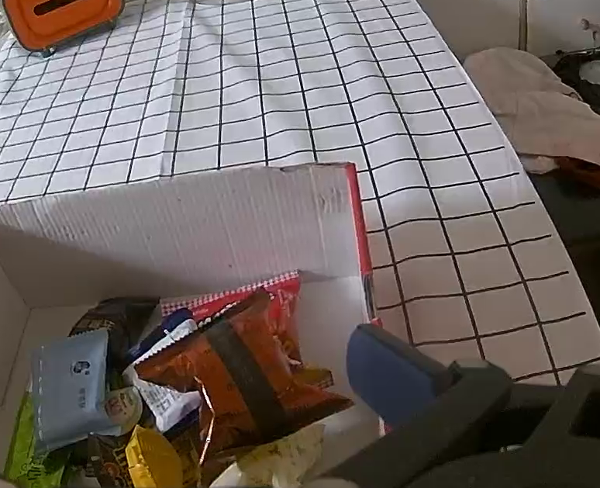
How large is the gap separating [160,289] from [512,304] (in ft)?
0.867

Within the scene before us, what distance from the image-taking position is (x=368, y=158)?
53.2cm

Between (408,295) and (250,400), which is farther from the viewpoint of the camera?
(408,295)

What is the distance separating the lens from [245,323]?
30.6cm

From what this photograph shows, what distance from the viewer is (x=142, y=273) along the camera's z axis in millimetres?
421

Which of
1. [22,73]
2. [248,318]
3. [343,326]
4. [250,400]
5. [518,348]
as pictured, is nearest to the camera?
[250,400]

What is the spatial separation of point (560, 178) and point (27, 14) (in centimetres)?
90.2

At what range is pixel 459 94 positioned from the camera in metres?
0.585

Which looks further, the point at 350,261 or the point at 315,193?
the point at 350,261

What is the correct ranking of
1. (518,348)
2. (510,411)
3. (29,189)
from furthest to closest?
(29,189), (518,348), (510,411)

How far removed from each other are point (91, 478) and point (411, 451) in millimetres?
316

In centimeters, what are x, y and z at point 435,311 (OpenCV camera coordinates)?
(9.7, 4.8, 40.2)

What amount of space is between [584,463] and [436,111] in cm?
54.0

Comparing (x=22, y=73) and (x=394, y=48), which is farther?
(x=22, y=73)

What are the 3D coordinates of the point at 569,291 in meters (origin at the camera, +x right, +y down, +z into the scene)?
(0.202, 0.038, 0.395)

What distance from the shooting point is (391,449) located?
0.233 feet

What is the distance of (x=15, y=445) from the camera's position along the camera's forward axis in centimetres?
33.6

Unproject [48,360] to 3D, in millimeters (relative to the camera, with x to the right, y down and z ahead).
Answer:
(-167, 82, 359)

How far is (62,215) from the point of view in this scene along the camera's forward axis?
0.383 metres

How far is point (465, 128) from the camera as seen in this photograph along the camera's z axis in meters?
0.545

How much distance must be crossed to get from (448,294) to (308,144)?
0.224m

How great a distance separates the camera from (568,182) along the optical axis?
90.0 cm

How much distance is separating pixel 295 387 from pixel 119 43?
706mm
